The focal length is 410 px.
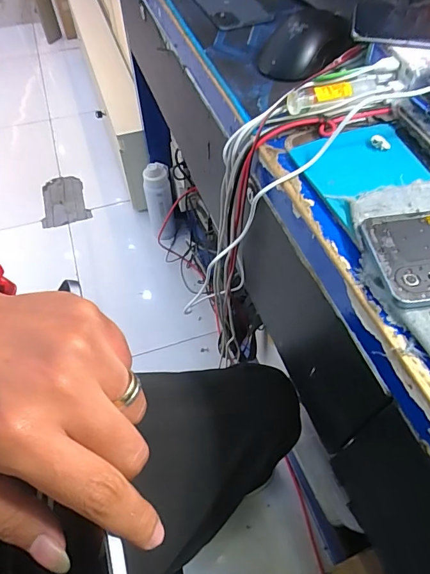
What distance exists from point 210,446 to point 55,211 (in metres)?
1.311

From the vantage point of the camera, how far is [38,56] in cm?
232.5

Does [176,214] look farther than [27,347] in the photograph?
Yes

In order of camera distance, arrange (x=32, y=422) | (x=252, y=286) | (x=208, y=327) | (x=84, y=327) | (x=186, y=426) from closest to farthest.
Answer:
(x=32, y=422) < (x=84, y=327) < (x=186, y=426) < (x=252, y=286) < (x=208, y=327)

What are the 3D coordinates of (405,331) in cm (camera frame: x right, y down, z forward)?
(12.2, 2.8, 26.0)

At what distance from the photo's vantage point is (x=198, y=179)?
114.2 cm

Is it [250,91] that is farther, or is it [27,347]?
[250,91]

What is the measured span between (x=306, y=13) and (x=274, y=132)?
0.603ft

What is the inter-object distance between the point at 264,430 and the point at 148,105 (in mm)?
882

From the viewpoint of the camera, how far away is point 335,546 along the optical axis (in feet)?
2.817

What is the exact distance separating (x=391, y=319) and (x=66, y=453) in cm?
20.8

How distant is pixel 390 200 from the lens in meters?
0.316

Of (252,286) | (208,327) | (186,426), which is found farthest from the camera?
(208,327)

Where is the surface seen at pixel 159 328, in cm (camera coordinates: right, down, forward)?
(-16.4, 12.4, 121.1)

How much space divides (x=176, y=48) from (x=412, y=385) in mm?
569

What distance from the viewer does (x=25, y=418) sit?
15.8 cm

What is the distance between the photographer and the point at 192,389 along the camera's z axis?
18.38 inches

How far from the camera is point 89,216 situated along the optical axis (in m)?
1.465

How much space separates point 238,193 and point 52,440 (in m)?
0.325

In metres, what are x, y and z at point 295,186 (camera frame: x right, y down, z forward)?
(0.069, -0.085, 0.348)

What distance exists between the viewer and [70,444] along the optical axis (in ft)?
0.542

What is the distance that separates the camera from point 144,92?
100.3cm
